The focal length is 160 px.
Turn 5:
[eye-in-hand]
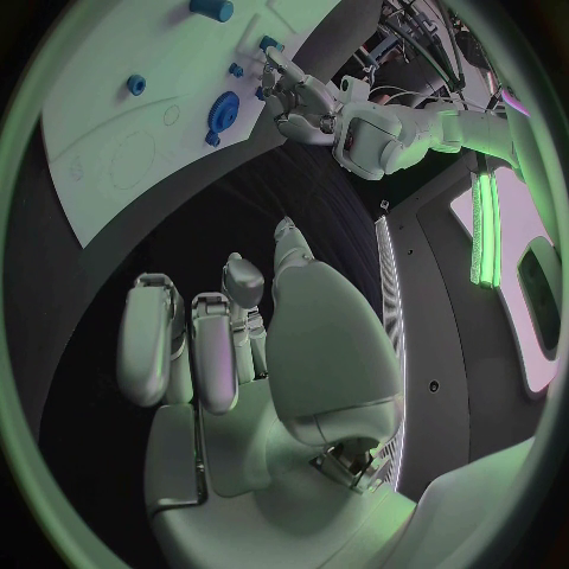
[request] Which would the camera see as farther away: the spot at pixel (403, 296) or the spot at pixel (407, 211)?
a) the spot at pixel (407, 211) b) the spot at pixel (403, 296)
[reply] a) the spot at pixel (407, 211)
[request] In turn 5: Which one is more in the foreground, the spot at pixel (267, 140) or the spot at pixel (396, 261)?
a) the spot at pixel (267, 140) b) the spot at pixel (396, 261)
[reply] a) the spot at pixel (267, 140)
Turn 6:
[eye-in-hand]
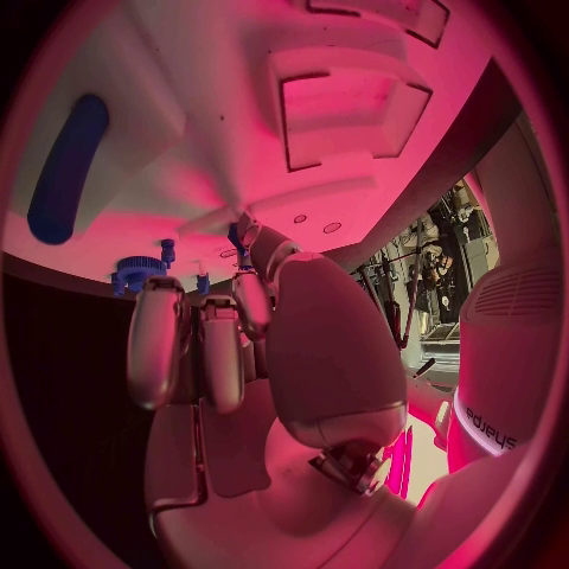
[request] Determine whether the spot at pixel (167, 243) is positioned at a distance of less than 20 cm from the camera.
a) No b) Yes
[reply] b) Yes
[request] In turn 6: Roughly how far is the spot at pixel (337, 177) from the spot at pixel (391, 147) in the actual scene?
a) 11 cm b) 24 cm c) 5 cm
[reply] c) 5 cm
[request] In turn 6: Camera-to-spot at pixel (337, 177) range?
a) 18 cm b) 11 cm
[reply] b) 11 cm
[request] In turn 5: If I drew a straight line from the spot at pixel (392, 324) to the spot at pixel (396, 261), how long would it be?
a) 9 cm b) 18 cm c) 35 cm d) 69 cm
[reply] d) 69 cm
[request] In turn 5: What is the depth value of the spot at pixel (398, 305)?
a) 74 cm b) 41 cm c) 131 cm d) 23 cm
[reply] c) 131 cm
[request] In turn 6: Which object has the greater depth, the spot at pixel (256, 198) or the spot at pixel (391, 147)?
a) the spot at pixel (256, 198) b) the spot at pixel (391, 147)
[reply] a) the spot at pixel (256, 198)
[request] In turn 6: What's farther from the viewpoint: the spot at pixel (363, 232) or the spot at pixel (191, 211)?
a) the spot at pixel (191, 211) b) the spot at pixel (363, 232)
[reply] b) the spot at pixel (363, 232)
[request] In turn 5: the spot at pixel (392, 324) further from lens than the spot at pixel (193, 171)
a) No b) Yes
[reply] b) Yes
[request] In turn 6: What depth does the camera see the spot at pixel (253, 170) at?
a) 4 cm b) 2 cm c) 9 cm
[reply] c) 9 cm
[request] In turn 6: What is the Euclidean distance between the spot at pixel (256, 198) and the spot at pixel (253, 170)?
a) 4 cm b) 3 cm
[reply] b) 3 cm
